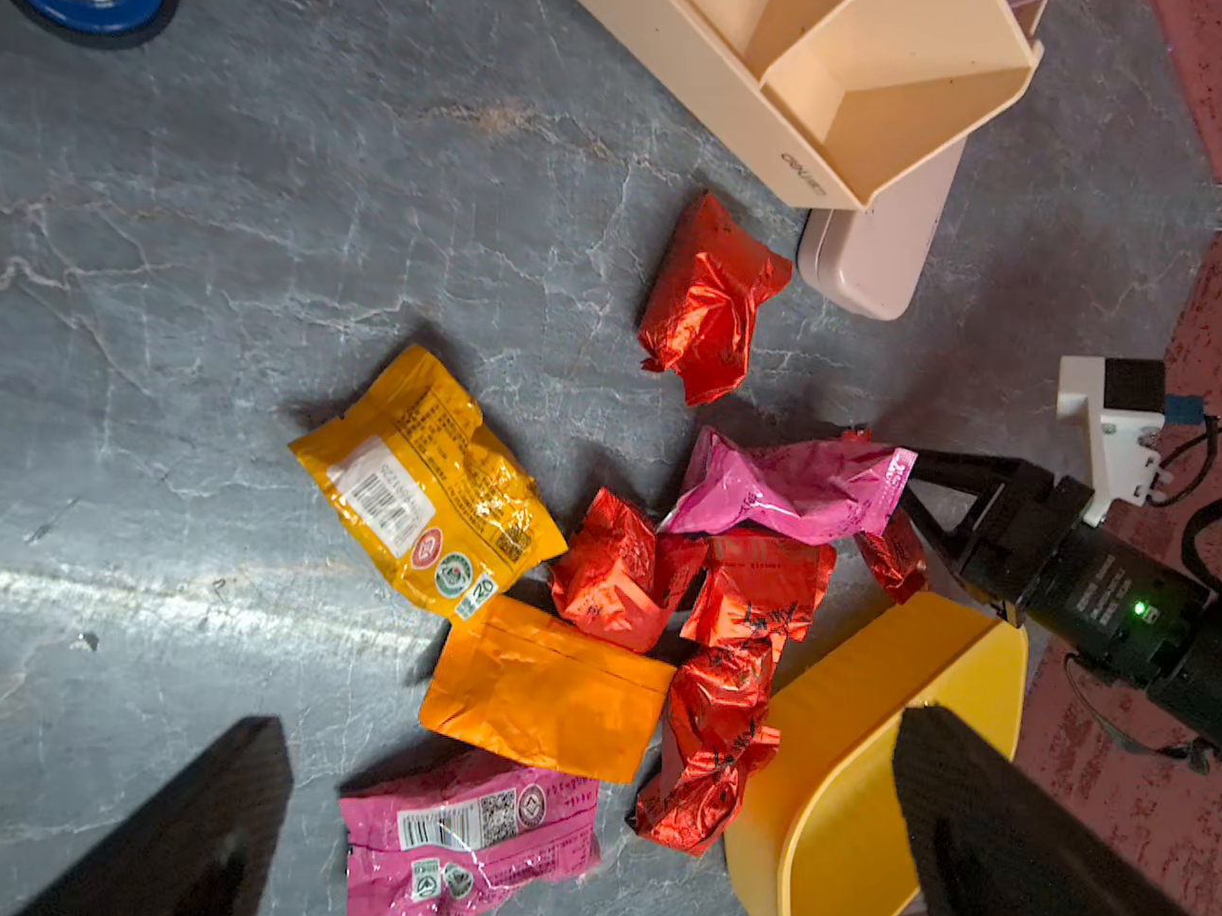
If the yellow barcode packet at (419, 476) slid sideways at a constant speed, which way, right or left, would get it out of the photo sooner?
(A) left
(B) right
A
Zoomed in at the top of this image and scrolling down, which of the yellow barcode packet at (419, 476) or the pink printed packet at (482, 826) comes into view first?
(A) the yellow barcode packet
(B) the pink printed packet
A
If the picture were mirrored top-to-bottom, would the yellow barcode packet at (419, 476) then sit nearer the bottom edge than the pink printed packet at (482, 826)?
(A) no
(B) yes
B
